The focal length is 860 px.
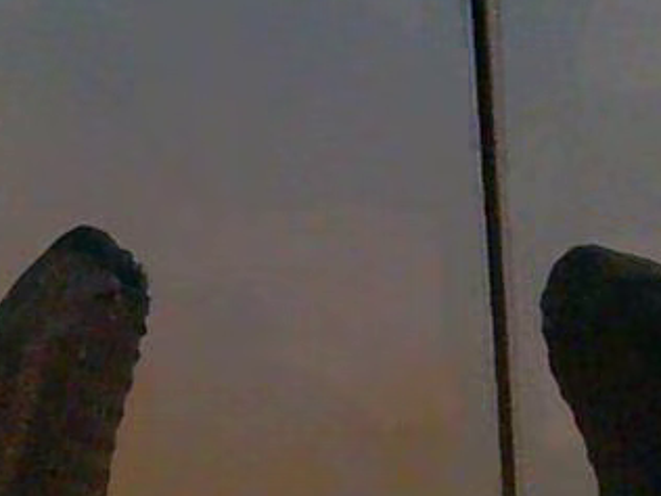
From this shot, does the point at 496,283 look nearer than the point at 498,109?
No

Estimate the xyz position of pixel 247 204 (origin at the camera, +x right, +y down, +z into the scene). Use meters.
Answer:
(-0.016, -0.009, 0.166)

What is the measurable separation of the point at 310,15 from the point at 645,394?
0.08m

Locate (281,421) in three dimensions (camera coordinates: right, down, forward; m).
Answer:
(-0.013, 0.043, 0.213)

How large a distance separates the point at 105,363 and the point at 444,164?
91 millimetres

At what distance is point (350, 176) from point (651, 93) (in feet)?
0.18

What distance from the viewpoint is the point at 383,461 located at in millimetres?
228

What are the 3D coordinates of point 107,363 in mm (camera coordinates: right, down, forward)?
(-23, 12, 87)

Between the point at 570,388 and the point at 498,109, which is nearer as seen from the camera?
the point at 570,388

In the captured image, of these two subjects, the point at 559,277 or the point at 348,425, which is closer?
the point at 559,277

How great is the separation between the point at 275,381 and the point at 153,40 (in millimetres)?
92

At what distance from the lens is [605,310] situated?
92mm

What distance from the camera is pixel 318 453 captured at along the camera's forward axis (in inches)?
8.82

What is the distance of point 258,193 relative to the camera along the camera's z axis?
0.540ft

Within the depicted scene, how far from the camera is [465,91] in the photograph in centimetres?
14.9

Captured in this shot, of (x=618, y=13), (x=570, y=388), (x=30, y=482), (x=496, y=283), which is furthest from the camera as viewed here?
(x=496, y=283)

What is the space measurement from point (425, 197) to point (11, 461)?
0.372 ft

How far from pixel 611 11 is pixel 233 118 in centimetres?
6.6

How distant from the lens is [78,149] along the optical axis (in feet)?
0.51

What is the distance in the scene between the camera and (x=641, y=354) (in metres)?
0.08

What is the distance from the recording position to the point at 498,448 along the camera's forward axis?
0.23 metres

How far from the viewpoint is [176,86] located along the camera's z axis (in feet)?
0.48

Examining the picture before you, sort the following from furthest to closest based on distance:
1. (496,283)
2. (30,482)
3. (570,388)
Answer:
(496,283) > (570,388) > (30,482)
